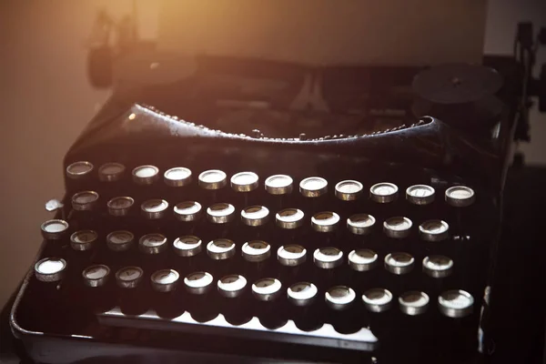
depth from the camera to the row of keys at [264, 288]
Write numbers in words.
fifty-nine centimetres
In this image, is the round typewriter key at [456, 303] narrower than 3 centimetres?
yes
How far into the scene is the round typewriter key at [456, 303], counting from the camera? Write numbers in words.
fifty-six centimetres
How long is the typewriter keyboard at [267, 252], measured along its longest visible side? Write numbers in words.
twenty-four centimetres
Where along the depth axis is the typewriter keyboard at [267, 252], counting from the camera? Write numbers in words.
sixty centimetres
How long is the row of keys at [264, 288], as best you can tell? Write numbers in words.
twenty-three centimetres
